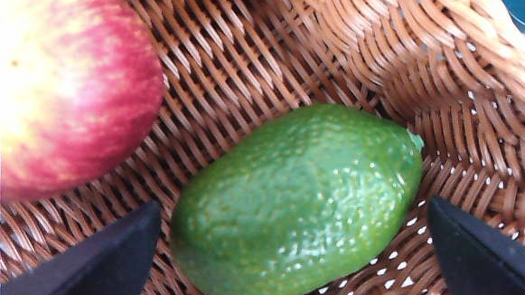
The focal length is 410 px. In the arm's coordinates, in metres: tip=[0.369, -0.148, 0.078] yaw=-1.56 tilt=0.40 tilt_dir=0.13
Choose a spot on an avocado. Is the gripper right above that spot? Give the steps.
Avocado: pixel (298, 202)
Going straight down, the gripper lands at: (299, 209)
Offset right in the image ~ 0.000 m
Offset up in the image ~ 0.004 m
Image right, in the arm's axes = (cos(yaw), sin(yaw)) = (cos(-1.56), sin(-1.56)) = (0.011, -1.000)
Image up, in the arm's axes = (-sin(yaw), cos(yaw)) = (1.000, 0.011)
Move = offset right * image right + offset up * image up = 0.000 * (0.011, -1.000) + 0.004 * (1.000, 0.011) = (0.004, 0.000) m
New position = tip + move = (0.369, -0.148) + (0.004, 0.000) = (0.373, -0.148) m
Distance to move = sqrt(0.004**2 + 0.000**2) = 0.004 m
Lined up (within 0.02 m)? 0.004 < 0.02, so yes
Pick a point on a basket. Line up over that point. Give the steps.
Basket: pixel (361, 12)
Going straight down, the gripper lands at: (299, 209)
Offset right in the image ~ 0.021 m
Offset up in the image ~ 0.063 m
Image right, in the arm's axes = (cos(yaw), sin(yaw)) = (cos(-1.56), sin(-1.56)) = (0.011, -1.000)
Image up, in the arm's axes = (-sin(yaw), cos(yaw)) = (1.000, 0.011)
Move = offset right * image right + offset up * image up = 0.021 * (0.011, -1.000) + 0.063 * (1.000, 0.011) = (0.063, -0.020) m
New position = tip + move = (0.369, -0.148) + (0.063, -0.020) = (0.432, -0.168) m
Distance to move = sqrt(0.063**2 + (-0.020)**2) = 0.066 m
Lined up already (within 0.02 m)? 0.066 >= 0.02, so no
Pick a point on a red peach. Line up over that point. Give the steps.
Red peach: pixel (73, 74)
Going straight down, the gripper lands at: (299, 209)
Offset right in the image ~ -0.059 m
Offset up in the image ~ 0.039 m
Image right, in the arm's axes = (cos(yaw), sin(yaw)) = (cos(-1.56), sin(-1.56)) = (0.011, -1.000)
Image up, in the arm's axes = (-sin(yaw), cos(yaw)) = (1.000, 0.011)
Move = offset right * image right + offset up * image up = -0.059 * (0.011, -1.000) + 0.039 * (1.000, 0.011) = (0.038, 0.059) m
New position = tip + move = (0.369, -0.148) + (0.038, 0.059) = (0.407, -0.089) m
Distance to move = sqrt(0.038**2 + 0.059**2) = 0.070 m
Lined up already (within 0.02 m)? 0.070 >= 0.02, so no
